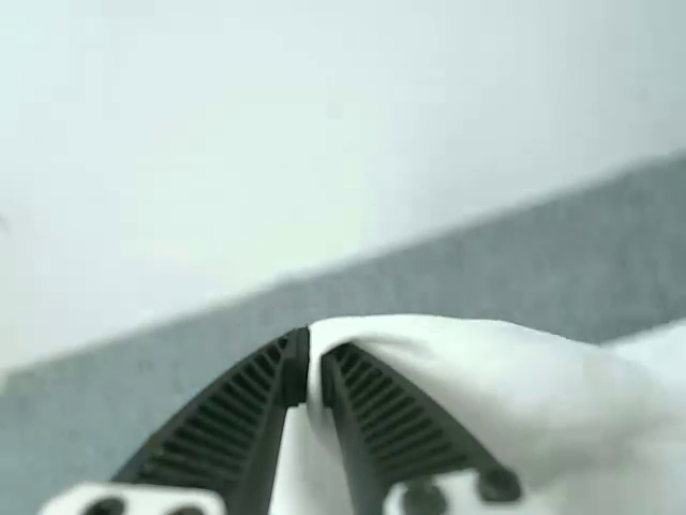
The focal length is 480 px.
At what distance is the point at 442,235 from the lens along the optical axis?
55.3 cm

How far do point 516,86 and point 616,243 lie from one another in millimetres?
185

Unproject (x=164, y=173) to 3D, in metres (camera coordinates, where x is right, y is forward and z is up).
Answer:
(-0.172, 0.470, 0.083)

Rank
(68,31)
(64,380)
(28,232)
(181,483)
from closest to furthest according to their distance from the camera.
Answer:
(181,483)
(68,31)
(28,232)
(64,380)

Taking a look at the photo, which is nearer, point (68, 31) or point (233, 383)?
point (233, 383)

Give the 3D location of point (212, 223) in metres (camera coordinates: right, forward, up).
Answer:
(-0.136, 0.512, 0.037)

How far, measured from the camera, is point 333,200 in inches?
19.96

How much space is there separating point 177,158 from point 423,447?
0.431m

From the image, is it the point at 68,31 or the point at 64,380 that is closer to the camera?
the point at 68,31

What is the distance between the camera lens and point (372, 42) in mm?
408

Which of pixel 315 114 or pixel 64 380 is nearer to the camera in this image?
pixel 315 114

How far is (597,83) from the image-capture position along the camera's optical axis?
0.457 meters

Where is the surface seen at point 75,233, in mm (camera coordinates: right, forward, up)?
(-276, 504, 27)

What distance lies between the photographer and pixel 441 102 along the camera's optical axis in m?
0.451

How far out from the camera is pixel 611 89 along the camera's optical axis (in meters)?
0.463

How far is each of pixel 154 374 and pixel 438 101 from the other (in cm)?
41.5

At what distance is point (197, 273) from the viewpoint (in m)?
0.550

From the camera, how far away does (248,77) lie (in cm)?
41.6

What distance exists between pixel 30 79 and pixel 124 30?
95mm

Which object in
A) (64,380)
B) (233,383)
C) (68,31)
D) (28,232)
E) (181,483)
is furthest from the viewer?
(64,380)

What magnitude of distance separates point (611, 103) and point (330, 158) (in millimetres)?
278

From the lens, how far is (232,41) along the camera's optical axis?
0.395 m

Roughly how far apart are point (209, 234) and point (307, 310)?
135 mm
